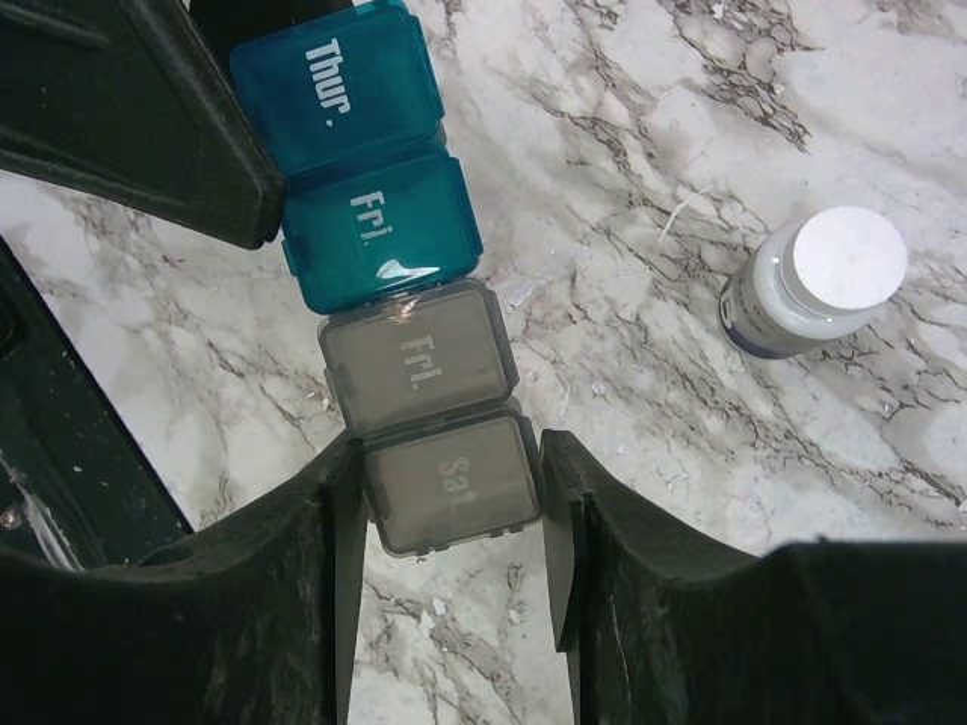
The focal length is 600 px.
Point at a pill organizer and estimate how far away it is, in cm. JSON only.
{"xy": [455, 482], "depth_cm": 13.0}
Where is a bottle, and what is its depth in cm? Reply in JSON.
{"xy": [818, 280], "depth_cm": 20.9}
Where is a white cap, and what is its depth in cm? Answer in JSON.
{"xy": [843, 263], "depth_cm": 20.9}
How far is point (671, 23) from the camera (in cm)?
32.1
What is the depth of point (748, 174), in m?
0.30
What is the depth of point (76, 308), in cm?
34.4
